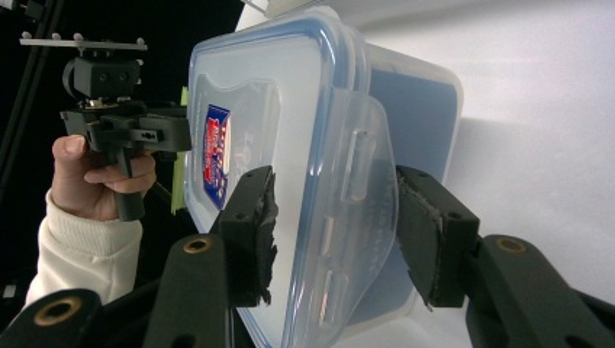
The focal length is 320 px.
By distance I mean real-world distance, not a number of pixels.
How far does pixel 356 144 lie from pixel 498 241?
39 mm

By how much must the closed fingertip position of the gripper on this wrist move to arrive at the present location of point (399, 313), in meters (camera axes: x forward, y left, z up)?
(0.027, -0.032, -0.056)

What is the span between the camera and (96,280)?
344 millimetres

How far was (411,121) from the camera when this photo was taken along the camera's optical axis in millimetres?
100

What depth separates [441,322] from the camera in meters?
0.13

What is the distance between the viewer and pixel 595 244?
10.1 cm

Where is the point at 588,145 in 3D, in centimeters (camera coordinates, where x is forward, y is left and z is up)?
(10.9, -9.8, 1.0)

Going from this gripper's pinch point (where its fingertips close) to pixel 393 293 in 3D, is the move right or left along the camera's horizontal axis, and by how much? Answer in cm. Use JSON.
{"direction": "right", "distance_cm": 2.7}

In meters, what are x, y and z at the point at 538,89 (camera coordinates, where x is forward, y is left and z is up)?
(0.127, -0.094, 0.034)

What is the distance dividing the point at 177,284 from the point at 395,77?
0.255 ft

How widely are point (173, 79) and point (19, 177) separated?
567mm

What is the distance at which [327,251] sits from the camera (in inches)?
3.30

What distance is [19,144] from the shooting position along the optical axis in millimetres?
960

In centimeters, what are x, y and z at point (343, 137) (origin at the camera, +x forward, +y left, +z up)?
(7.9, -0.9, 0.9)

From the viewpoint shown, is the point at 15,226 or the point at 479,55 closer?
the point at 479,55

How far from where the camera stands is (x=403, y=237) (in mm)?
92

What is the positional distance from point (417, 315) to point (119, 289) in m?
0.36

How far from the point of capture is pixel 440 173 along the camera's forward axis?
0.13 metres

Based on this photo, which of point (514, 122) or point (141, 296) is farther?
point (514, 122)

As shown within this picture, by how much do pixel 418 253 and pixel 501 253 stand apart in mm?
21

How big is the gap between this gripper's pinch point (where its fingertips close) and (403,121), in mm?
34

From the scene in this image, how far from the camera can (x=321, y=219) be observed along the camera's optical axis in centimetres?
8.1

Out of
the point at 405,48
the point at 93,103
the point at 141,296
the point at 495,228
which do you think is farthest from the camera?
the point at 93,103

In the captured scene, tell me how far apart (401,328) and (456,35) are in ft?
0.49

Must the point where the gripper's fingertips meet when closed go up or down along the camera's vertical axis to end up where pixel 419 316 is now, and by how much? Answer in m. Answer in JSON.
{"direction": "down", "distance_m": 0.054}

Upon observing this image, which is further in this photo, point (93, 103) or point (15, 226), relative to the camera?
point (15, 226)

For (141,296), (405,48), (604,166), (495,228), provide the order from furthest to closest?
(405,48)
(495,228)
(604,166)
(141,296)
